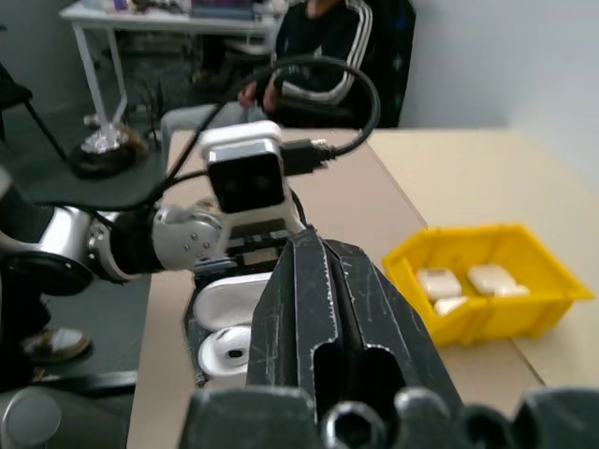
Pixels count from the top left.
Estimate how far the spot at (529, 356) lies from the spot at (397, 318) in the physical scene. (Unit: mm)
403
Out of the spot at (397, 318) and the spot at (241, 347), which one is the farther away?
spot at (241, 347)
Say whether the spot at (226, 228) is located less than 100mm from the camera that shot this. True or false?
false
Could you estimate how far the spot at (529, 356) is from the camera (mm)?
377
